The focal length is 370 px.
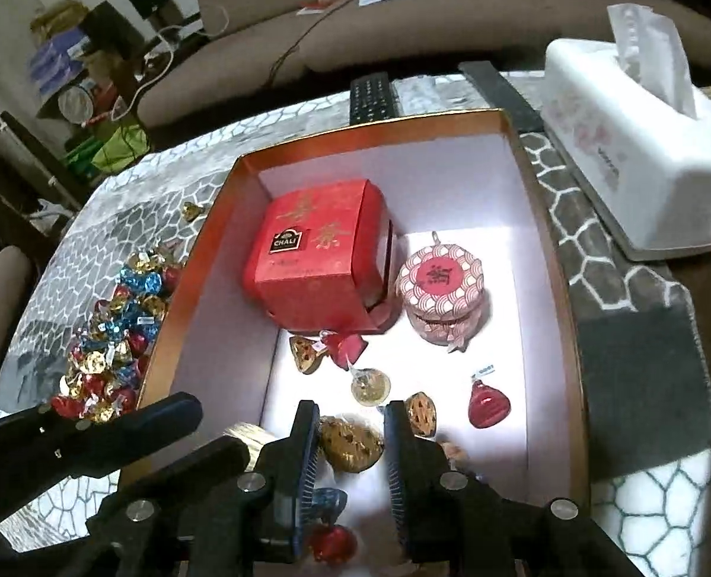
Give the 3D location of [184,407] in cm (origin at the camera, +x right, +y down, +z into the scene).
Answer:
(-6.7, 4.6, 12.7)

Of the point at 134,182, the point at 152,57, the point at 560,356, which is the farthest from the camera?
the point at 152,57

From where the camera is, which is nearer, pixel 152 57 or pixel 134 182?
pixel 134 182

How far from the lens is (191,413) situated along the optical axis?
0.130m

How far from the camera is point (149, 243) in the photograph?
37.9cm

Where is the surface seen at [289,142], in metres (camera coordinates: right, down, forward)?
(-0.039, -0.088, 0.205)

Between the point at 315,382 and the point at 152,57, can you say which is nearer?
the point at 315,382

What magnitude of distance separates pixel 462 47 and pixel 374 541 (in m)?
0.883

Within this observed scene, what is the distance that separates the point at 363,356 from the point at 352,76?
0.812 meters

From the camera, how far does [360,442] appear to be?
11.8cm

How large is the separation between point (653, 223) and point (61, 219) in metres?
1.563

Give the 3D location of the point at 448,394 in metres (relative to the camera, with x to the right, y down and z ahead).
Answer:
(0.050, 0.056, 0.187)

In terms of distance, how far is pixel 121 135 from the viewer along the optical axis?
3.661 feet

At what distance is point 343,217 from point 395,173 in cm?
4.8

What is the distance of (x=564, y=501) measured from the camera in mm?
64

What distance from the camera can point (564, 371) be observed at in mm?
101

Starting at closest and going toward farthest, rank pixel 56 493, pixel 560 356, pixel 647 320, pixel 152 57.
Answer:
pixel 560 356 < pixel 647 320 < pixel 56 493 < pixel 152 57

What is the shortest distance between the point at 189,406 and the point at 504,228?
0.214m

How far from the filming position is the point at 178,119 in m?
0.965

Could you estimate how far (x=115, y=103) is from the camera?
3.539 ft

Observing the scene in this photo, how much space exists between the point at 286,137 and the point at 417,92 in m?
0.162

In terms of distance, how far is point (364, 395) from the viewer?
197 mm
